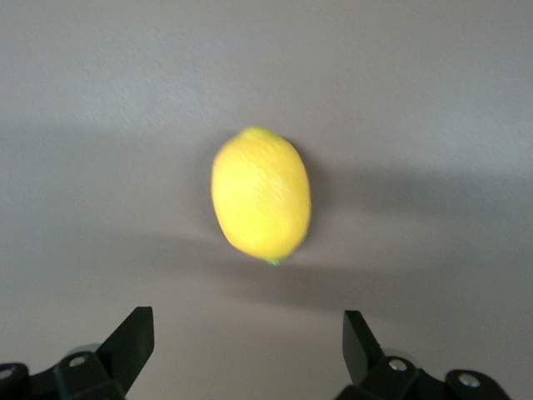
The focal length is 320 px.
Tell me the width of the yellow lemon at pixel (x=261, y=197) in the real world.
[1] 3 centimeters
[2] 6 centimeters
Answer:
2
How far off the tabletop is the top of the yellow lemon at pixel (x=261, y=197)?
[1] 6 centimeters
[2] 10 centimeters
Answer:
1
